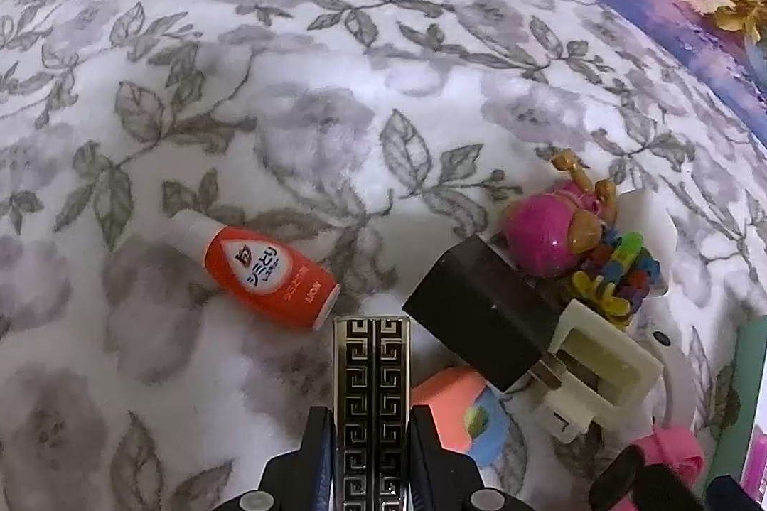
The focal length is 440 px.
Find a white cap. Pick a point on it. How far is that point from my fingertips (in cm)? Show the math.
Where the fingertips would meet: pixel (363, 421), depth ≈ 13.1 cm
White cap: pixel (194, 231), depth ≈ 16.3 cm
Ahead = object depth - fingertip depth = 16.3 - 13.1 = 3.2 cm
Right of the fingertips ≈ -6.7 cm
Down from the fingertips ≈ -6.5 cm
Total distance = √(ahead² + right² + down²) = √(3.2² + (-6.7)² + (-6.5)²) = 9.9 cm
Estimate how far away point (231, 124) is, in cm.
19.8
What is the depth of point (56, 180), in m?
0.176
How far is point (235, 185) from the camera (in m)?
0.188
